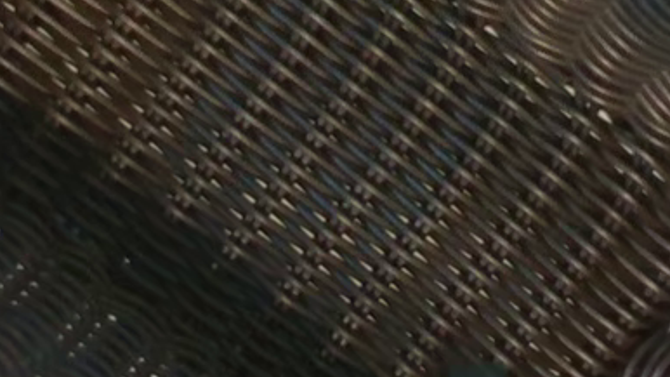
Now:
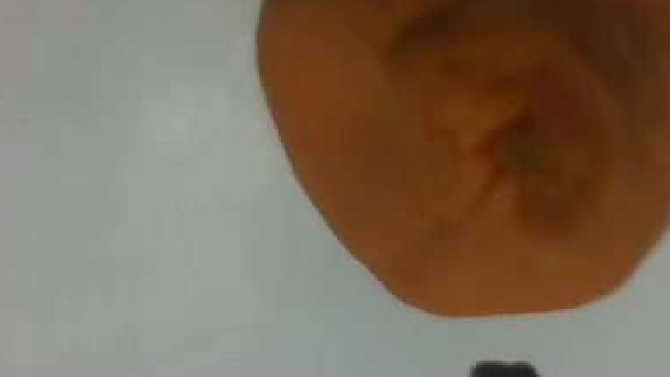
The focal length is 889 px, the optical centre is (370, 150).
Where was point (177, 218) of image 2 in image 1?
out of view
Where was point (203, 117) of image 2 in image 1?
out of view
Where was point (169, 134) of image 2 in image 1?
out of view
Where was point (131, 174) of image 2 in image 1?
out of view
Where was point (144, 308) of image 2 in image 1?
out of view
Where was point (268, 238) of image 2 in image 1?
out of view
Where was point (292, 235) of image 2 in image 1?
out of view
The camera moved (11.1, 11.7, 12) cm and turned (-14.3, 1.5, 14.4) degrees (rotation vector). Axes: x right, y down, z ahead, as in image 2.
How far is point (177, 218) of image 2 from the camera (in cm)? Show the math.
Same point in image 1: out of view, so can't triangulate
Depth by eye ≈ 20.9 cm
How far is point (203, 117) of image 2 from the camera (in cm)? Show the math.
Same point in image 1: out of view, so can't triangulate
Depth by eye ≈ 20.3 cm
